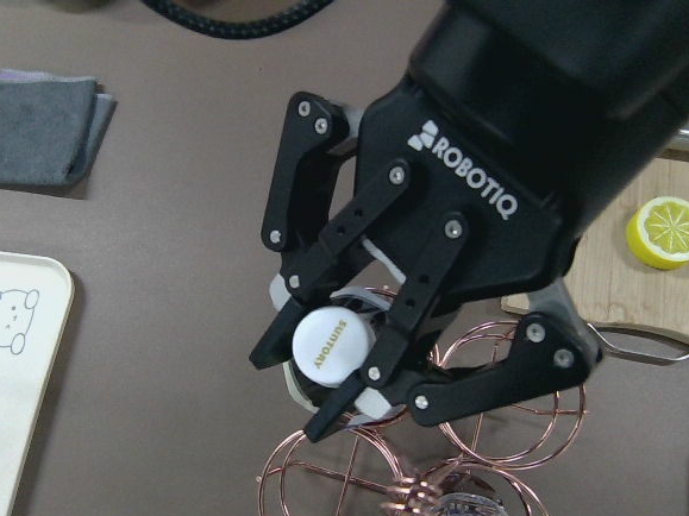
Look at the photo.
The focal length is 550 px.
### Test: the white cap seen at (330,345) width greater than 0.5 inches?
yes

